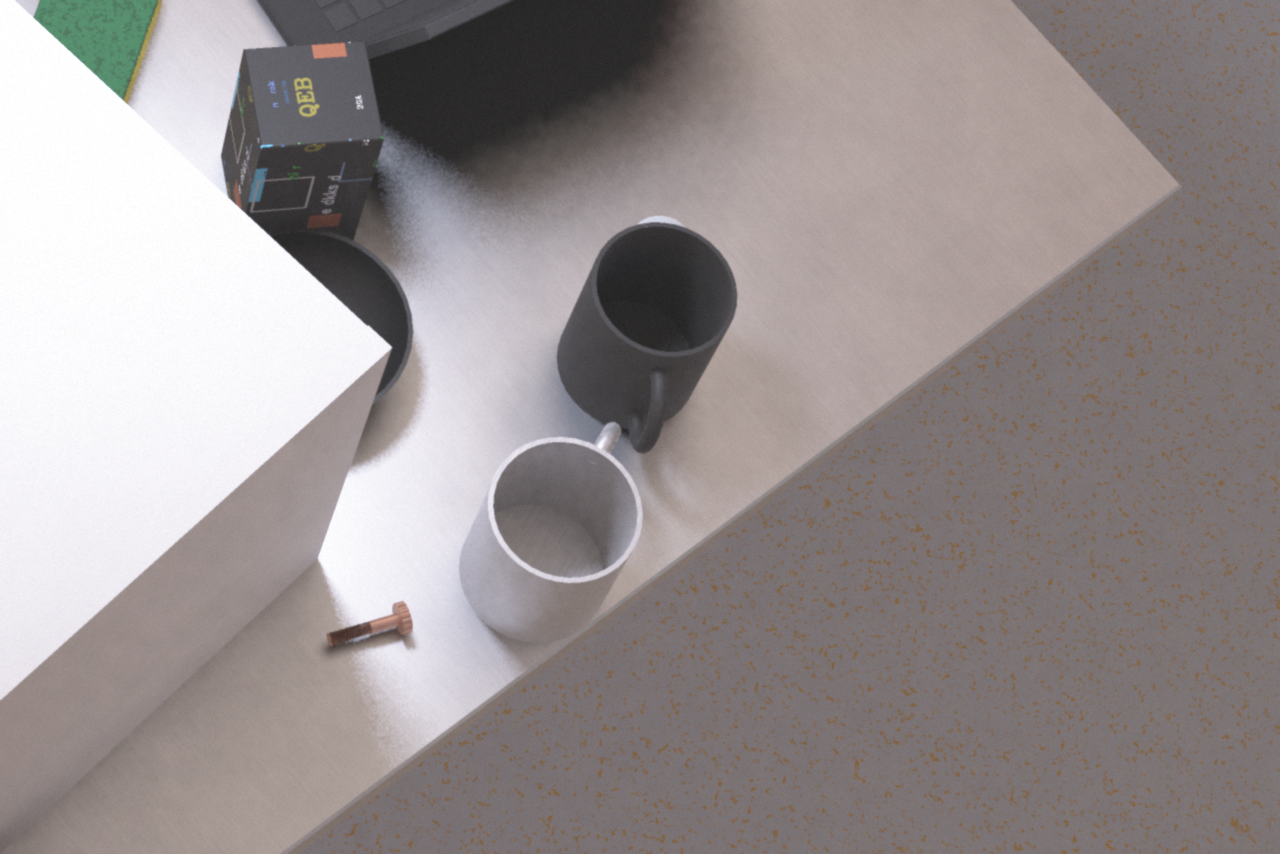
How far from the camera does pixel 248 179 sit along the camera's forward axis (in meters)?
1.93

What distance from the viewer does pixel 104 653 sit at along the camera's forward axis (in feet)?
5.42

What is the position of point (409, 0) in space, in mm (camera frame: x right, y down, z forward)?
(-147, -271, 2079)

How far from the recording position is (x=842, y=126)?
2126 millimetres

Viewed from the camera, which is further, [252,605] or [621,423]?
[621,423]

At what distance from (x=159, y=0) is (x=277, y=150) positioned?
193 millimetres

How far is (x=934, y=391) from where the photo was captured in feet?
10.22

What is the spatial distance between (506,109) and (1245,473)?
1292mm

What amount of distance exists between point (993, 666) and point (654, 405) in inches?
45.80

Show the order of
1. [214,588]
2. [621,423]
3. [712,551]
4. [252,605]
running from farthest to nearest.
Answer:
[712,551]
[621,423]
[252,605]
[214,588]

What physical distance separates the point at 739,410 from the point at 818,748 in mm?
967

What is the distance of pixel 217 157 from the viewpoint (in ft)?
6.62

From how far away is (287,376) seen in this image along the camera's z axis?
1.65m

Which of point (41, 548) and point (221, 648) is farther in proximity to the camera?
point (221, 648)

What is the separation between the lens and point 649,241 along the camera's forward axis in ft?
6.43

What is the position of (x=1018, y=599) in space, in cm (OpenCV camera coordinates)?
(35.2, 16.1, 304.4)

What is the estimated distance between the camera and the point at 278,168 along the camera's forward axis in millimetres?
1905
